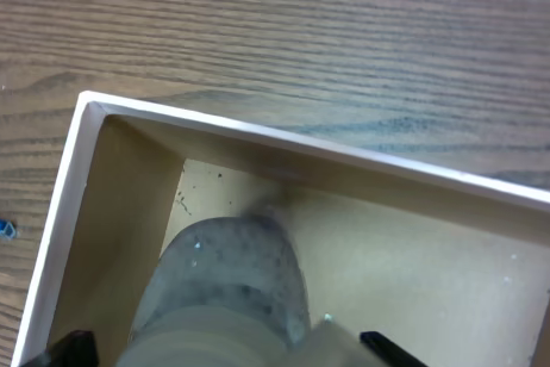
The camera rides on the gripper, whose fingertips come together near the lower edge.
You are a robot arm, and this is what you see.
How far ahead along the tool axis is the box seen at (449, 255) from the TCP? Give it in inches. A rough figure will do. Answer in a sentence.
In the pointing direction, the distance still to close between the jaws and the box seen at (449, 255) is 3 inches.
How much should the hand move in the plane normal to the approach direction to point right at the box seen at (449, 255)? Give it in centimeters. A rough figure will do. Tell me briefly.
The gripper should go 11 centimeters right and 2 centimeters down.
